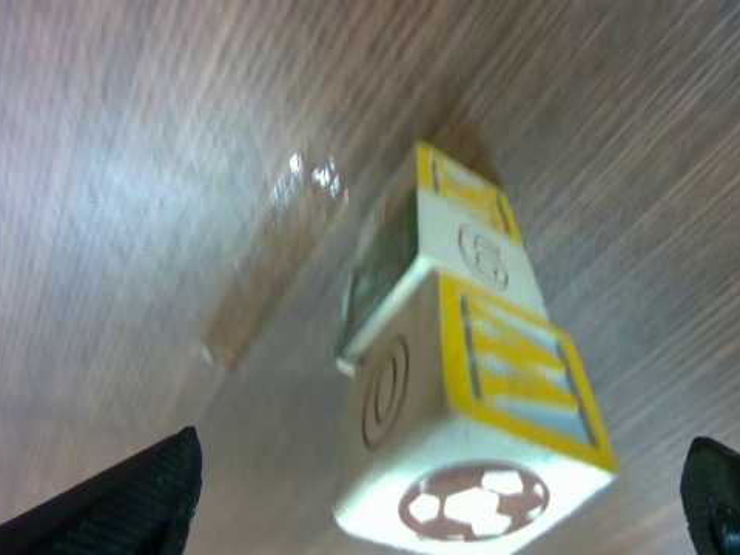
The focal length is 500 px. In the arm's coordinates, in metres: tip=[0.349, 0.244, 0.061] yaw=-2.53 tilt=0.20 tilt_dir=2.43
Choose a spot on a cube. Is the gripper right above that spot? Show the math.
Cube: pixel (475, 460)
Going straight down, the gripper lands at: (431, 252)
Error right in the image ≈ 0.003 m
Error up in the image ≈ 0.027 m, ignoring height (the point only appears below the landing spot because of the viewpoint)
Image right, in the arm's axes = (cos(yaw), sin(yaw)) = (cos(-2.53), sin(-2.53)) = (-0.819, -0.574)
Image up, in the arm's axes = (-sin(yaw), cos(yaw)) = (0.574, -0.819)
Move = error right × image right + error up × image up = 0.003 × (-0.819, -0.574) + 0.027 × (0.574, -0.819) = (0.013, -0.024) m
Target = tip + move = (0.349, 0.244) + (0.013, -0.024) = (0.362, 0.220) m
Length of the move = √(0.013² + (-0.024)²) = 0.027 m
Lined up (within 0.02 m)? 0.027 ≥ 0.02, so no
